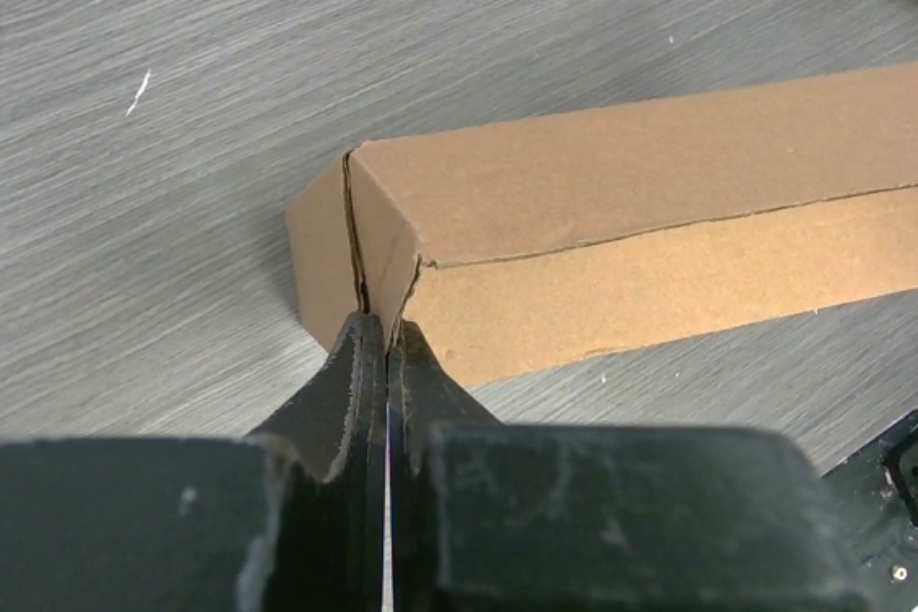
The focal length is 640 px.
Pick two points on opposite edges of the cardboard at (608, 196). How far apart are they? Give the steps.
Actual size ≈ 6.3 cm
Edges: (596, 109), (631, 348)
Apparent size = √((631 − 596)² + (348 − 109)²) = 242 px
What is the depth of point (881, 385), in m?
0.414
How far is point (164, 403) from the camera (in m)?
0.307
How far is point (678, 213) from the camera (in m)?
0.133
